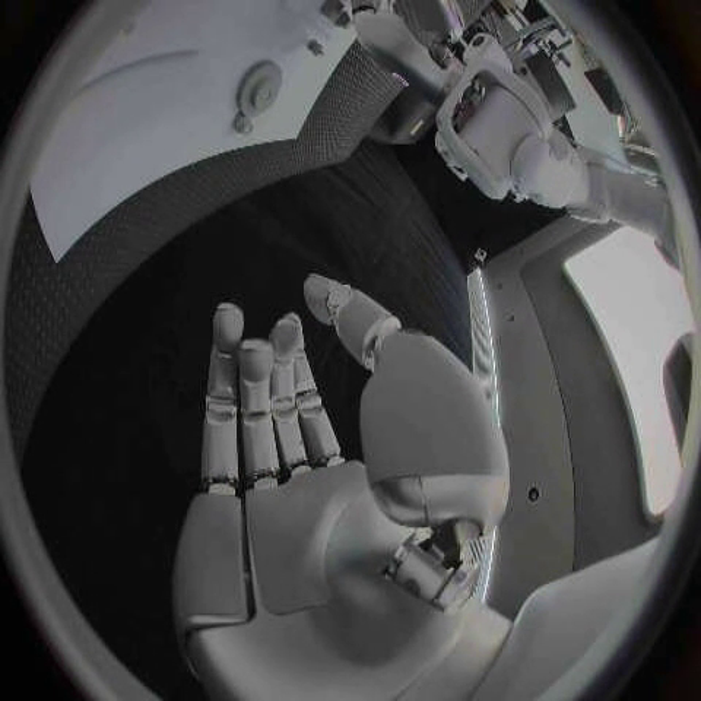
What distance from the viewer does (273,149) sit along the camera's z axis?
0.269m

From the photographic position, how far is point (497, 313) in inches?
77.37

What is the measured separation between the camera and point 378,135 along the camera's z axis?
963 mm

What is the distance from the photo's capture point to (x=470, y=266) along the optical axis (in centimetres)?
282.7

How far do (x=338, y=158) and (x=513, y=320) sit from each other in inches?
86.72

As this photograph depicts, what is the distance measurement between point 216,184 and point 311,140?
0.802 ft

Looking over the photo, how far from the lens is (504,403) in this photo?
1.360 metres

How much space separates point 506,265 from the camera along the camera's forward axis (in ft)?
7.179

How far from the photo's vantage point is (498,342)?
1.747 meters

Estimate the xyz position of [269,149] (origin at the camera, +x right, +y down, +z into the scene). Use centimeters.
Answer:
(-13.2, -28.1, 26.0)

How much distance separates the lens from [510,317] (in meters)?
1.737

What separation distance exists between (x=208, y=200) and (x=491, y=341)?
2480mm

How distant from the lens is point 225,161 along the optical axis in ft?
0.653

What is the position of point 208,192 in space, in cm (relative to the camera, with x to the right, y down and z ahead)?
(-20.4, -18.8, 21.3)

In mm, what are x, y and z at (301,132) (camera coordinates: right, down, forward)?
(-85, -340, 287)
